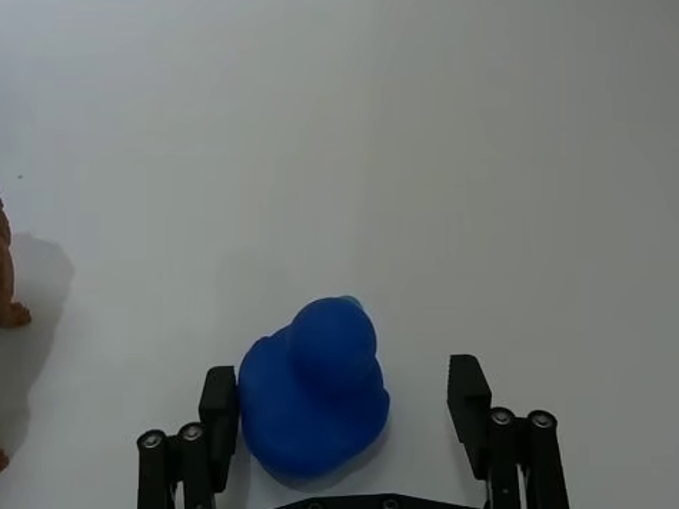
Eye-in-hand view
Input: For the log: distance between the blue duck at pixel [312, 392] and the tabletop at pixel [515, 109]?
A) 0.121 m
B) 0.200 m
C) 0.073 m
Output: B)
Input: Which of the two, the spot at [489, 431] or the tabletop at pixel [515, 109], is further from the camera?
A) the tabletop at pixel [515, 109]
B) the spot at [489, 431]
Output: A)
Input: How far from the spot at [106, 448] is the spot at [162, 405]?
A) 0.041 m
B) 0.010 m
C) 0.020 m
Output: C)
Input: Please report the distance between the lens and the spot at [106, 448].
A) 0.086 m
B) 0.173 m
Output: B)
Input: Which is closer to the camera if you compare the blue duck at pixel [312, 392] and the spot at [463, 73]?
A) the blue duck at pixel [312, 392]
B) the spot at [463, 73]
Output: A)
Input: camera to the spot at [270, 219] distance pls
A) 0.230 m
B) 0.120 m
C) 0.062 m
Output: A)
